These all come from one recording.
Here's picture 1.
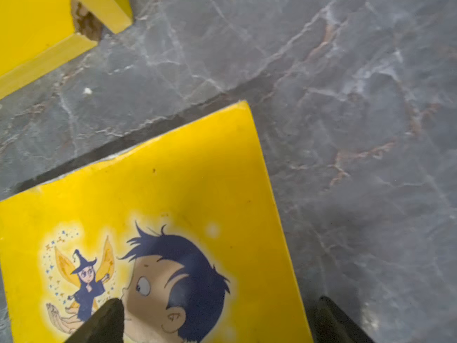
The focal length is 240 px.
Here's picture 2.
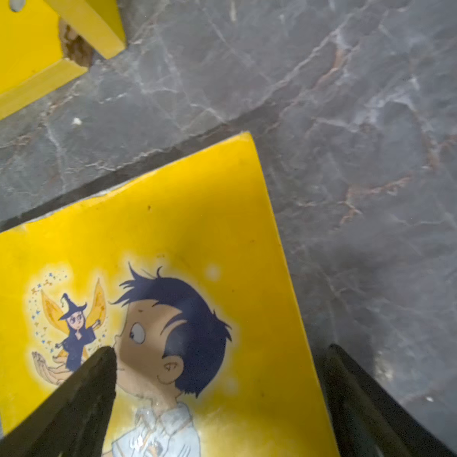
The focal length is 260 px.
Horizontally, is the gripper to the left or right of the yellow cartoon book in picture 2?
right
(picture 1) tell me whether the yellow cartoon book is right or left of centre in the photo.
left
